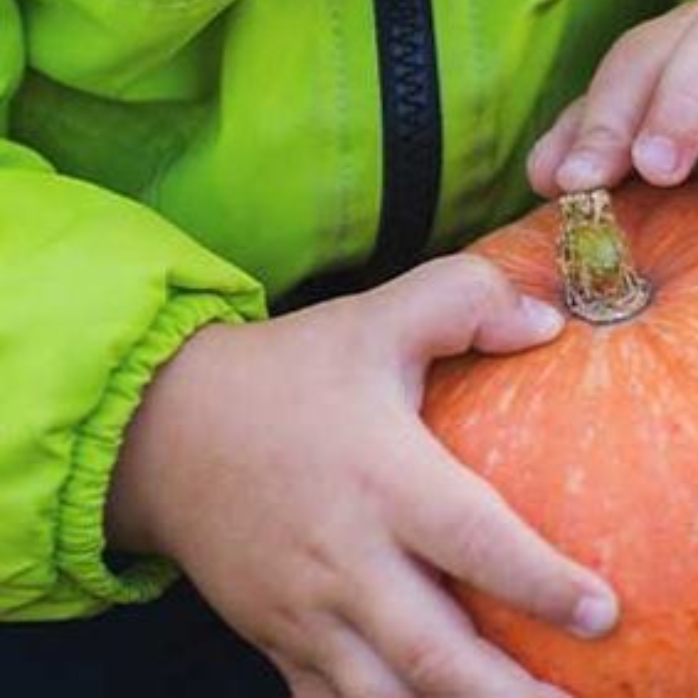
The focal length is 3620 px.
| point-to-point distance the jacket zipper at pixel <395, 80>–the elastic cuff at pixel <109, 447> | 4.6 in |
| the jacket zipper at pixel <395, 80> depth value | 32.6 in |
